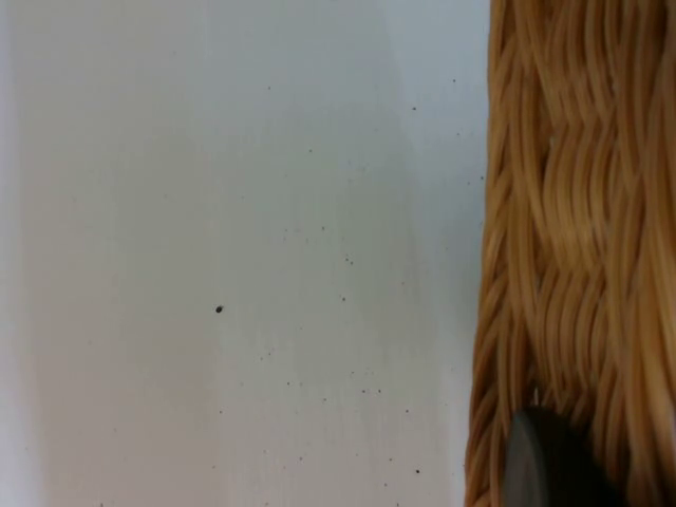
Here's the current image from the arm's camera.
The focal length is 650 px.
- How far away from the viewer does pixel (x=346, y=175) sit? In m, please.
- The depth is 0.244 meters.
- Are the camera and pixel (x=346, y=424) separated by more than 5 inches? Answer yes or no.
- Yes.
